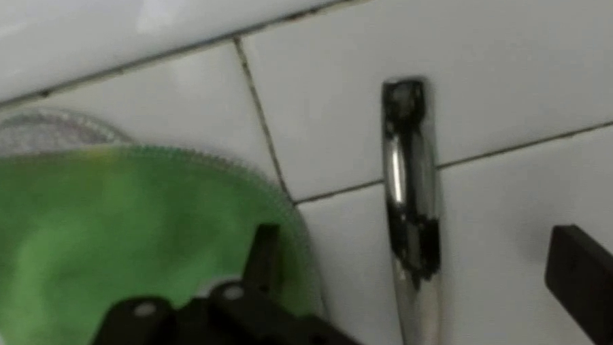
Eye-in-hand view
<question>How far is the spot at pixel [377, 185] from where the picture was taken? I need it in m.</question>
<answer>Approx. 0.160 m.</answer>
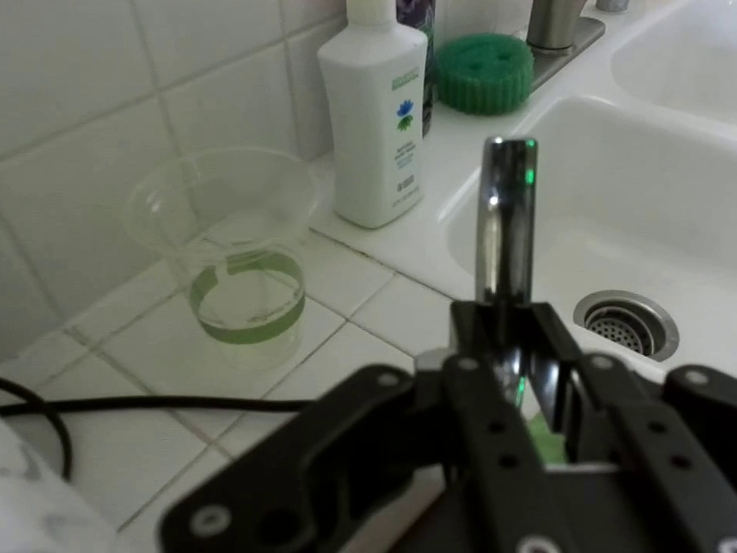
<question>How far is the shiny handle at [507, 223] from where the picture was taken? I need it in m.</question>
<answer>Approx. 0.160 m.</answer>
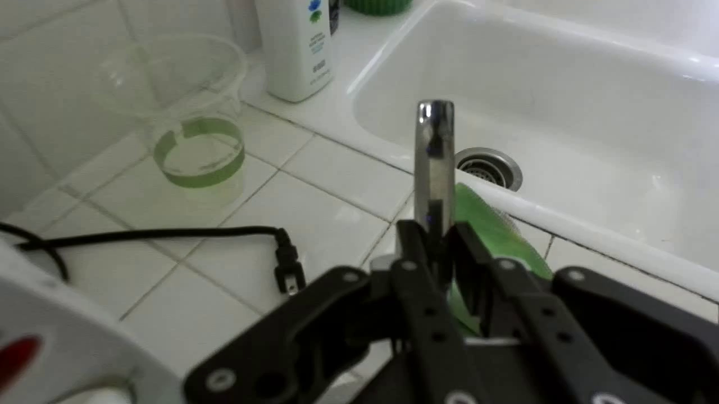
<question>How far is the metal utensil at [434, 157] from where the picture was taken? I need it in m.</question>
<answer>Approx. 0.163 m.</answer>
